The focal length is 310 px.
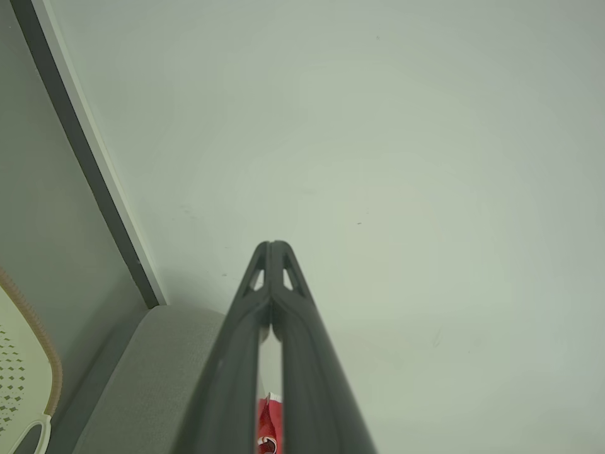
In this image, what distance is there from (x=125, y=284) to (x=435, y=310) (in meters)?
0.777

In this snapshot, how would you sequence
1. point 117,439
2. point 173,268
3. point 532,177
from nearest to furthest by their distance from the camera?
point 117,439, point 532,177, point 173,268

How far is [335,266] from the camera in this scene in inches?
29.12

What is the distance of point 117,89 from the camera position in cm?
52.6

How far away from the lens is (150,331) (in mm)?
648

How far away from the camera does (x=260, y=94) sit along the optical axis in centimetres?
55.1

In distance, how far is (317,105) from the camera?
0.569 m

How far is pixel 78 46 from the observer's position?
48.6 centimetres

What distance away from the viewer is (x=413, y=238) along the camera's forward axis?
2.222 ft

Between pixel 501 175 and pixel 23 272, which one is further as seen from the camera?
pixel 501 175

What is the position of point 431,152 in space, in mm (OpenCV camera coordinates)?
(244, -140, 606)

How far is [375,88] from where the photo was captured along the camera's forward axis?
1.836 ft

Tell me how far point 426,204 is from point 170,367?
24.29 inches

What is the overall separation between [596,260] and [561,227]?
114 millimetres

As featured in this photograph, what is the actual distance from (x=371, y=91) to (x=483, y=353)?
2.293ft

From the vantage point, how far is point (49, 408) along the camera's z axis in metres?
0.361

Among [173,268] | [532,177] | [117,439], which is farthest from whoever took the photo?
[173,268]

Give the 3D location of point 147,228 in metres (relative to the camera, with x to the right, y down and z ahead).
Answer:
(-0.361, 0.003, 0.677)

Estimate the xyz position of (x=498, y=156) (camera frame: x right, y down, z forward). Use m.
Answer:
(0.349, -0.126, 0.576)

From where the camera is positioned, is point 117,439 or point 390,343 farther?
point 390,343

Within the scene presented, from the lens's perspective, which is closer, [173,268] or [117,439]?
[117,439]

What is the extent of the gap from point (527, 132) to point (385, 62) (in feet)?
0.891

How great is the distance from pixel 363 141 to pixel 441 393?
2.378 feet
